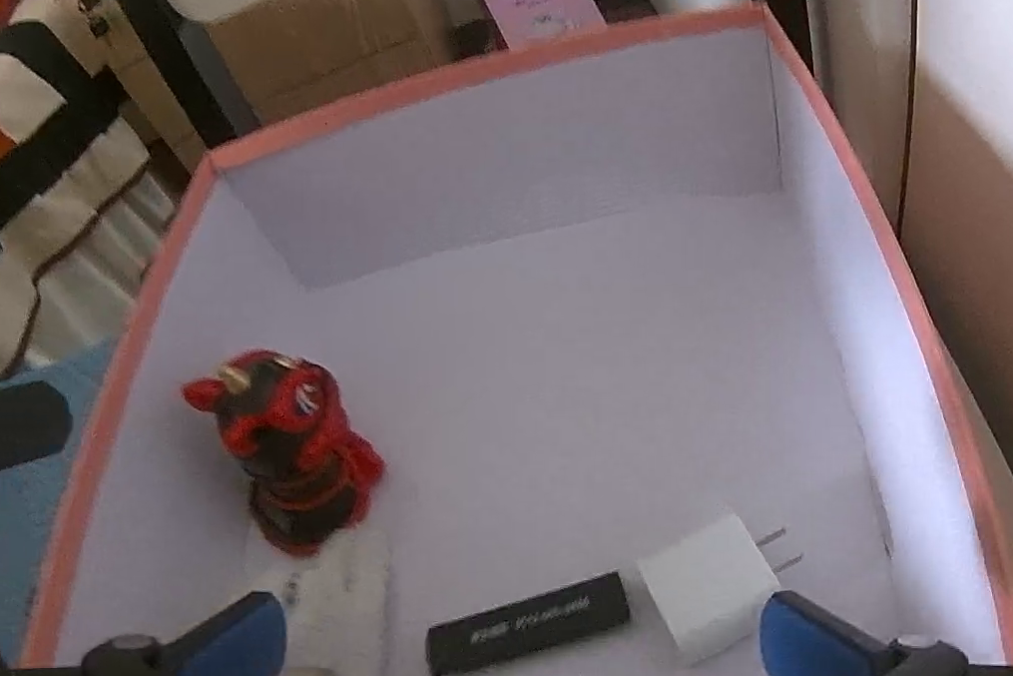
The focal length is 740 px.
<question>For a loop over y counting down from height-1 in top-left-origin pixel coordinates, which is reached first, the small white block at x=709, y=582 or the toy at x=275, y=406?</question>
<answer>the small white block</answer>
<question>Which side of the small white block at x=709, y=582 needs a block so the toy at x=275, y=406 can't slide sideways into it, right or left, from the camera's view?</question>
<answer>left</answer>
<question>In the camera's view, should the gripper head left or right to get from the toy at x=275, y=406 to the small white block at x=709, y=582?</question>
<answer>right</answer>
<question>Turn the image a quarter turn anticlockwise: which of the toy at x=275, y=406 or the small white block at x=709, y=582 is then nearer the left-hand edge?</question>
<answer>the toy</answer>
